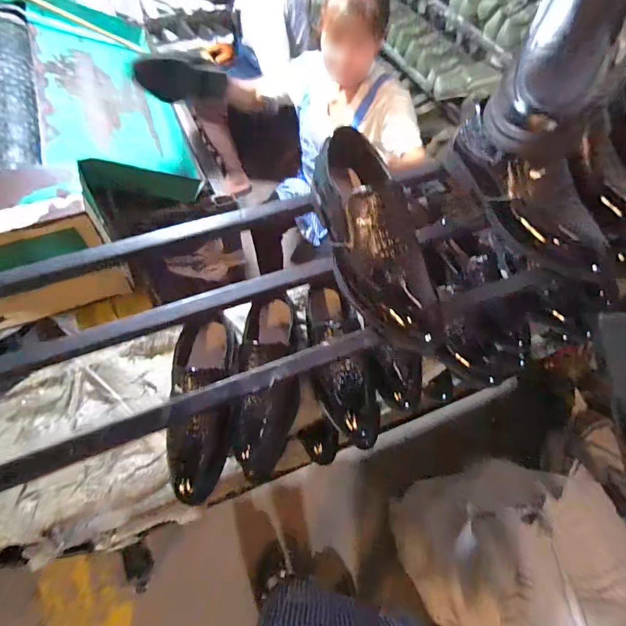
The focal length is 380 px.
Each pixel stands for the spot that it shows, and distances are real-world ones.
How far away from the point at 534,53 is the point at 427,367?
1.475ft

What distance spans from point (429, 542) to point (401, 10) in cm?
183.2

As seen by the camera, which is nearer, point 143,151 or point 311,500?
point 143,151

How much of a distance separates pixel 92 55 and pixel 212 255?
650 millimetres

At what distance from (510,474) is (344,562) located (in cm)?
60.5

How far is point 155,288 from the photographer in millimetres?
1023

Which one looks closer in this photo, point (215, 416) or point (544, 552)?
point (215, 416)

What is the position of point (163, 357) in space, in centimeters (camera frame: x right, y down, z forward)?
(-25.3, 7.6, 64.6)

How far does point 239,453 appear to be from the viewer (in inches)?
21.37

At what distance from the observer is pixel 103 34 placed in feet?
3.678

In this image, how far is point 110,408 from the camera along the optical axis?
1.906 ft

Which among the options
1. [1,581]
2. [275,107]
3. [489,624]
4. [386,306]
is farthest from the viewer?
[275,107]

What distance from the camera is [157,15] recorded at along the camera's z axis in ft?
5.968

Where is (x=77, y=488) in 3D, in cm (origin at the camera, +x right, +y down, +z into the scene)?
(-32.6, 24.3, 53.2)

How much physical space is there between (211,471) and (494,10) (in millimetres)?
1404

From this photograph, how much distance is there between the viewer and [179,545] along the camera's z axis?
3.768ft

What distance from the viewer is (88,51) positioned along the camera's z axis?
1.050 m

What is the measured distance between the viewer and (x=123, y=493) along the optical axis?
1.757 feet

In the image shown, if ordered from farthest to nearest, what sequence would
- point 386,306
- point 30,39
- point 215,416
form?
point 30,39 > point 215,416 > point 386,306

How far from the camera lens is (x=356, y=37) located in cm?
90.1

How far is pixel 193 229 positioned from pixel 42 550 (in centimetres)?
62.1

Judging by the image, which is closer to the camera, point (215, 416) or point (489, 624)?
point (215, 416)

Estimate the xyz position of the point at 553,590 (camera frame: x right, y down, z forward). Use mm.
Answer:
(479, 553, 759)
